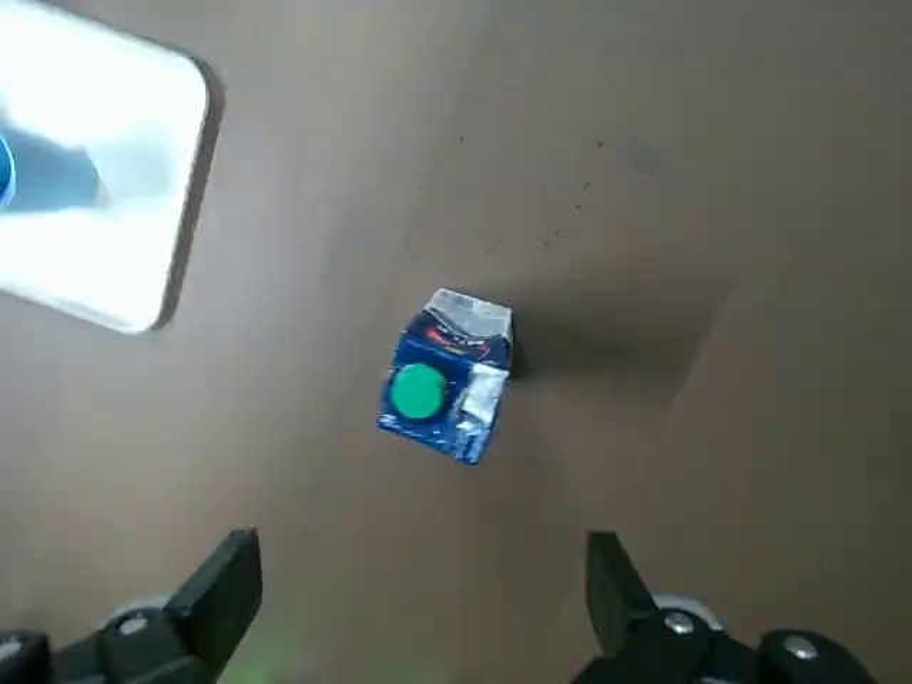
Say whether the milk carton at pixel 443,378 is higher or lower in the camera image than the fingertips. higher
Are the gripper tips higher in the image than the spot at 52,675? yes
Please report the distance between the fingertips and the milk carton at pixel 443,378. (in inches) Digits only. 7.5
